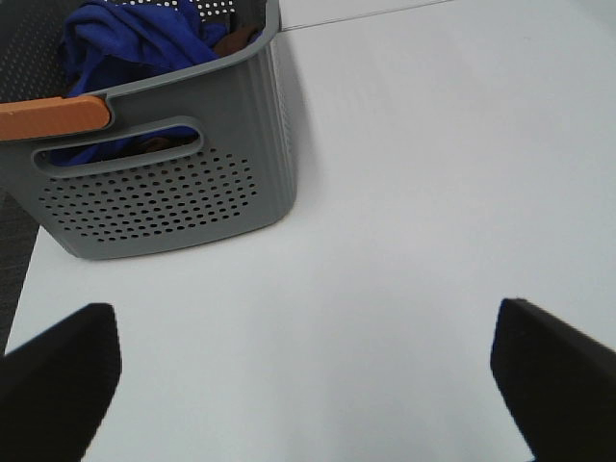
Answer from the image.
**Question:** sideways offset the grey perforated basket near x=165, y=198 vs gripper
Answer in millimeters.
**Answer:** 114 left

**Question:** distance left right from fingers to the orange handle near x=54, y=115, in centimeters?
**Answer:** 15.7 left

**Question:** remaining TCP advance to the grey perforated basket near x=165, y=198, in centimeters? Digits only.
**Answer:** 27.5

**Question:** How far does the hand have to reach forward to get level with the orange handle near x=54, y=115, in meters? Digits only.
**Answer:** 0.208

